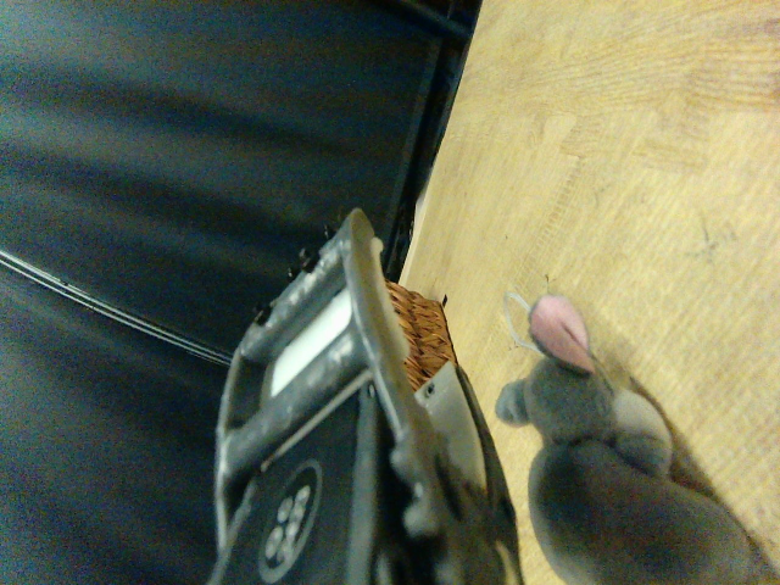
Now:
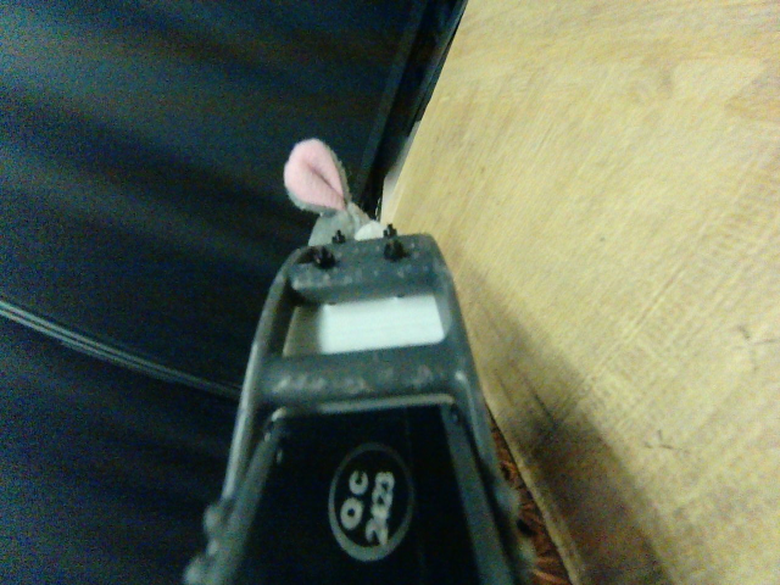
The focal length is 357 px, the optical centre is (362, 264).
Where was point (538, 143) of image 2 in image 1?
[490, 173]
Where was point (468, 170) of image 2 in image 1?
[458, 194]
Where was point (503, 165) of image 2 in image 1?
[474, 190]
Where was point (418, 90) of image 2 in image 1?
[436, 131]
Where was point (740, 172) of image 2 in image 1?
[556, 188]
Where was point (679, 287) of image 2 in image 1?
[529, 259]
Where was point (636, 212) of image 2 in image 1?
[521, 217]
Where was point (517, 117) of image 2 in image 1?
[483, 154]
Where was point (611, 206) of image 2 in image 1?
[512, 214]
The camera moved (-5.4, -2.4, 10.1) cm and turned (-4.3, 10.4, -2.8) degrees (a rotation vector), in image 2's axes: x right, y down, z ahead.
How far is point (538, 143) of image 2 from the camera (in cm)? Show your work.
In image 1: (490, 173)
Lens distortion: small
Corrected for the turn = (490, 173) rotated by (4.3, -10.4, 2.8) degrees = (427, 154)
Disparity in x = 427 - 538 = -111 px
Pixels from centre = 427 - 362 = 65 px
Depth = (focal length × move right - pixels from centre × move ahead) / disparity = (357 × (-5.4) - 65 × 10.1) / (-111) = (-1927.8 - 656.5) / (-111) = -2584.3 / (-111) = 23.3 cm
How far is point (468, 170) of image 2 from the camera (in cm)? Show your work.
In image 1: (458, 194)
Lens distortion: small
Corrected for the turn = (458, 194) rotated by (4.3, -10.4, 2.8) degrees = (396, 172)
Disparity in x = 396 - 468 = -72 px
Pixels from centre = 396 - 362 = 34 px
Depth = (focal length × move right - pixels from centre × move ahead) / disparity = (357 × (-5.4) - 34 × 10.1) / (-72) = (-1927.8 - 343.4) / (-72) = -2271.2 / (-72) = 31.5 cm
